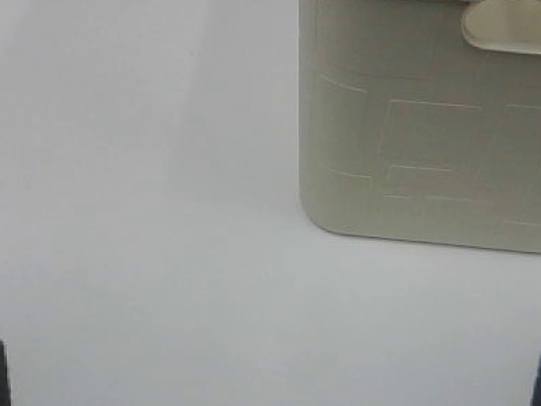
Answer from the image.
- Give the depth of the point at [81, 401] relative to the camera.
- 0.368 m
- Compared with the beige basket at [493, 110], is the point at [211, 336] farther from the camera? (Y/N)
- Y
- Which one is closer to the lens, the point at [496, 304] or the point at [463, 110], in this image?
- The point at [463, 110]
